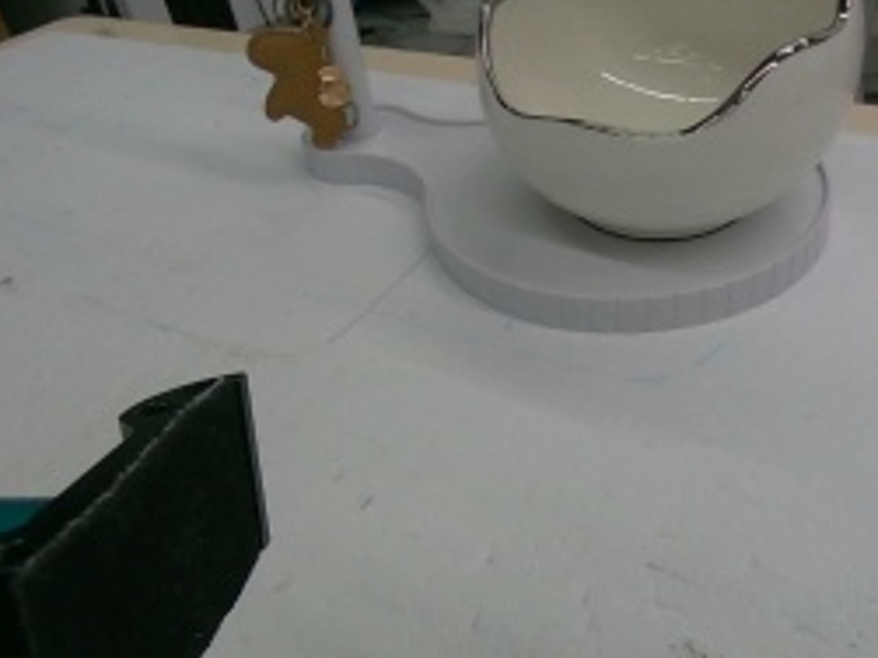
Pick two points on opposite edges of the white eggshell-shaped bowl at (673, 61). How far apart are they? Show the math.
Physical span ≈ 12.0 cm
Opposite edges: (484, 96), (851, 96)
Span in pixels = 851 − 484 = 367 px
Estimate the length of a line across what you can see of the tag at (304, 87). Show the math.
Physical span ≈ 5.2 cm
Opposite edges: (287, 31), (323, 147)
Span in pixels = √((323 − 287)² + (147 − 31)²) = 121 px
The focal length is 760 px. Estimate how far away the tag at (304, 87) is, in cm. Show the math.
Depth = focal length × physical span ÷ span in pixels = 760 × 5.2 ÷ 121 = 32.7 cm
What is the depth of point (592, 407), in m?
0.24
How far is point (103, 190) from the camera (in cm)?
38.3
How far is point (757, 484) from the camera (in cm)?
21.7
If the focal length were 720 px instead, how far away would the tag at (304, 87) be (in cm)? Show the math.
Depth = focal length × physical span ÷ span in pixels = 720 × 5.2 ÷ 121 = 30.9 cm
